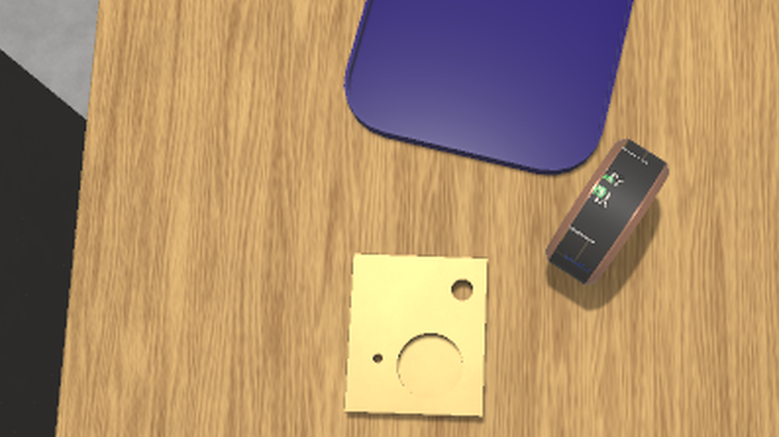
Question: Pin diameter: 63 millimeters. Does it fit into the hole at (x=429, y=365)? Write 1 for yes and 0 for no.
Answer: 0

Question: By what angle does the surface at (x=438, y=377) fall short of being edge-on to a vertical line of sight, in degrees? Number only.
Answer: 90

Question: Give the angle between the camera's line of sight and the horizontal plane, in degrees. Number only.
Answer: 74

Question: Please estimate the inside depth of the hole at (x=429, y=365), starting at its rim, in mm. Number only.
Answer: 9

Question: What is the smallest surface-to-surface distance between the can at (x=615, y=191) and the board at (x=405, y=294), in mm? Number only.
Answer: 37

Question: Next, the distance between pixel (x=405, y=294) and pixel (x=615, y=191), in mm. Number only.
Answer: 144

